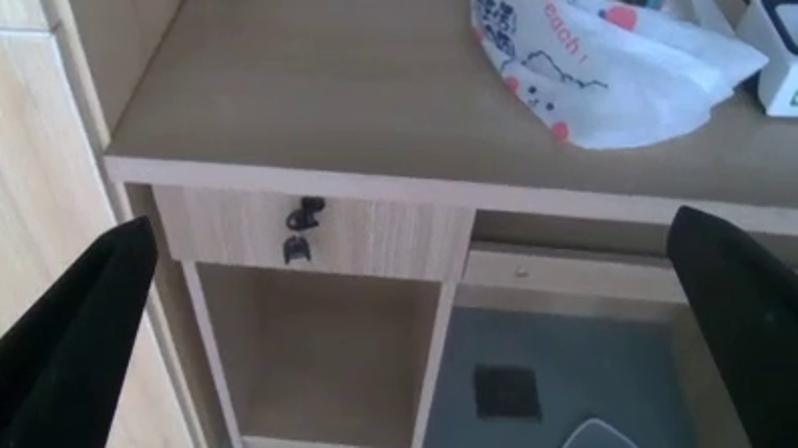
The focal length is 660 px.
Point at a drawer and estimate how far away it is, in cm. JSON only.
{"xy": [390, 240], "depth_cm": 57.0}
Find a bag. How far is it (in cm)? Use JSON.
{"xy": [618, 71], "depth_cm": 50.0}
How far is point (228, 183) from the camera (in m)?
0.518
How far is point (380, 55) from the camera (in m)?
0.602
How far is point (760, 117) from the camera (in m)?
0.563
